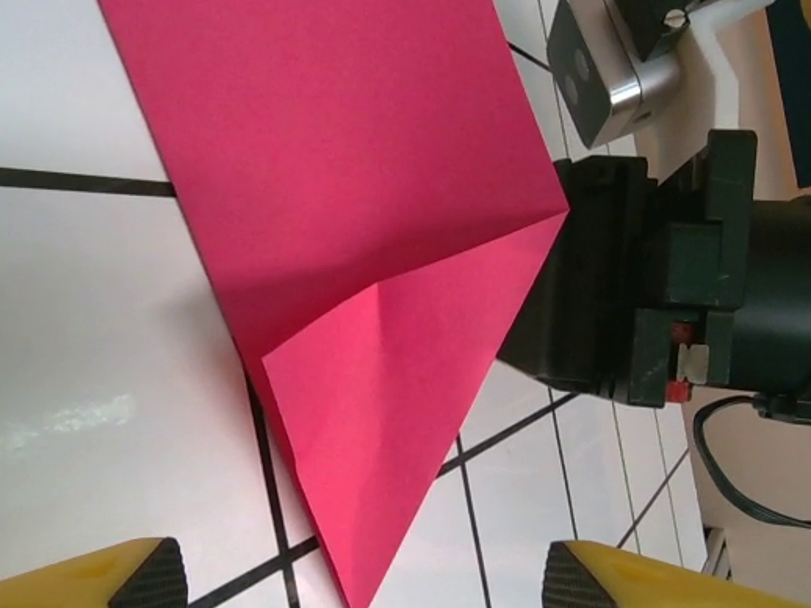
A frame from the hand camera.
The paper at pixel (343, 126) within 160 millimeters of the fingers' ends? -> Yes.
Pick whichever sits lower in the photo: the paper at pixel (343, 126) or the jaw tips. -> The jaw tips.
